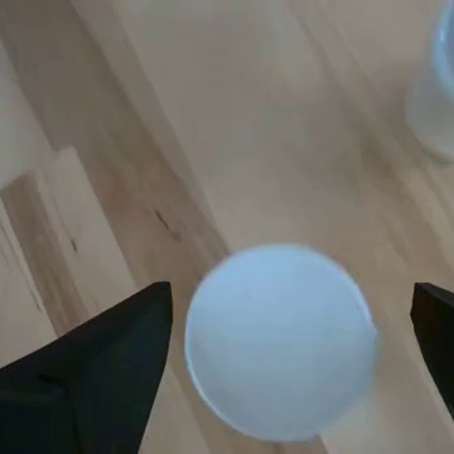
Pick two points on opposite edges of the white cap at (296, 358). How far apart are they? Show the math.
Real size ≈ 4.0 cm
Opposite edges: (210, 272), (347, 409)
Size in pixels = sqrt((347 - 210)^2 + (409 - 272)^2) = 194 px
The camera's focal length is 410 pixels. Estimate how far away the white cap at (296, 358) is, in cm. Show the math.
Depth = focal length * real size / size in pixels = 410 * 4.0 / 194 = 8.5 cm
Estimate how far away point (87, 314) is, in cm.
17.6
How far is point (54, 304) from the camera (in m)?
0.180
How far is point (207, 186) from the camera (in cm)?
16.8
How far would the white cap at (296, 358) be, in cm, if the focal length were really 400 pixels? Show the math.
Depth = focal length * real size / size in pixels = 400 * 4.0 / 194 = 8.2 cm
